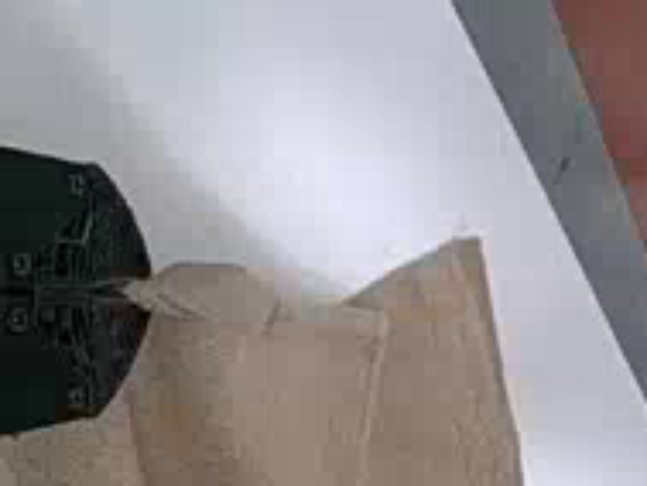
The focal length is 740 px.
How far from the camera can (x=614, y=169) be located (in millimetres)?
2649

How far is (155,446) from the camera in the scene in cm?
36.4

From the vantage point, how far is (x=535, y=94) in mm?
2201

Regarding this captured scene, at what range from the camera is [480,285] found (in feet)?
1.80

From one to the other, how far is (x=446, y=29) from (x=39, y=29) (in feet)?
0.95

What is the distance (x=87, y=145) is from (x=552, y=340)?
460 millimetres

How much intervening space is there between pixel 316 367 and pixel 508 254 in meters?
0.23

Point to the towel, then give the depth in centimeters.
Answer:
(251, 484), 38.7 centimeters

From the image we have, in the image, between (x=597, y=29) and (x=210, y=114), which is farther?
(x=597, y=29)

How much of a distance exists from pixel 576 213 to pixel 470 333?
80.03 inches

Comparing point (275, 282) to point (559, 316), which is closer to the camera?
point (275, 282)

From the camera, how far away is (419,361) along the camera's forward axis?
50.0 cm

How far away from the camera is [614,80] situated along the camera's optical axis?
2629 millimetres

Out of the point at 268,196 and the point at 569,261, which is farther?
the point at 569,261

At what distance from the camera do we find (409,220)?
504 millimetres

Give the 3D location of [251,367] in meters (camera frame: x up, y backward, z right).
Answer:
(-0.066, -0.390, -0.036)

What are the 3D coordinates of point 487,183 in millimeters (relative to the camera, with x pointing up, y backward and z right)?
(46, -568, 128)

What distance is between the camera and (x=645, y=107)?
2.85 meters
